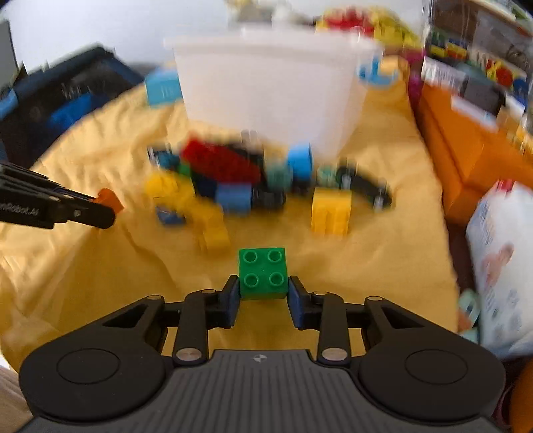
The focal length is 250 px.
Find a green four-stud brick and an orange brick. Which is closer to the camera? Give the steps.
Green four-stud brick: at (263, 273), depth ≈ 12.8 cm
Orange brick: at (108, 197), depth ≈ 20.1 cm
Depths: 12.8 < 20.1
Closer to the camera: green four-stud brick
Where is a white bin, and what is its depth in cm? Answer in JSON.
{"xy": [266, 83], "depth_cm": 23.8}
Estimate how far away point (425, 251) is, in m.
0.19
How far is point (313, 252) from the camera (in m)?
0.19
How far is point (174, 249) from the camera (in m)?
0.20
